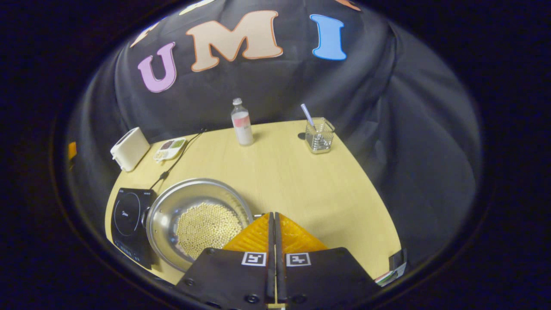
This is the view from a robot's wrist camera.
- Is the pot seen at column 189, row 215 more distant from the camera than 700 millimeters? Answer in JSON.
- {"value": false}
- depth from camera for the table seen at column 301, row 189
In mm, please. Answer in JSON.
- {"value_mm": 347}
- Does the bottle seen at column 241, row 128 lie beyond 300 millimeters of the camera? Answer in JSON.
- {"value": true}
